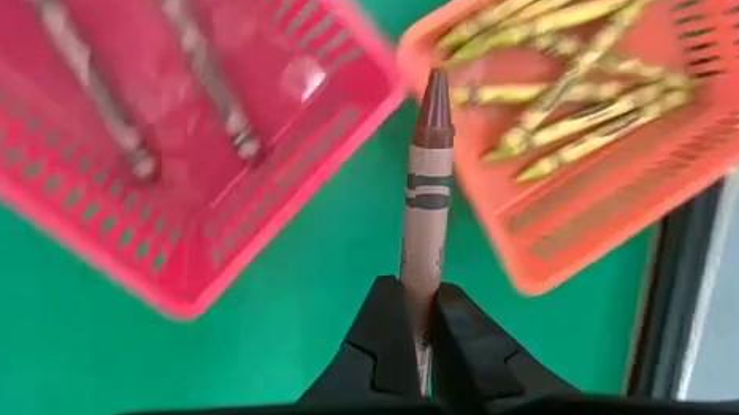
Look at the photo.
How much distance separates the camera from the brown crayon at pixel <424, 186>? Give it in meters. 0.092m.
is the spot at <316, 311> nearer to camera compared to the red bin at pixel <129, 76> No.
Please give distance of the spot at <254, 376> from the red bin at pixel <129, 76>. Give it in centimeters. 14.8cm.
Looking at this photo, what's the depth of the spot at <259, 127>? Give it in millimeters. 221mm.
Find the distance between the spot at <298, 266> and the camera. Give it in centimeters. 24.4cm.
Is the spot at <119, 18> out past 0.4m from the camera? No.
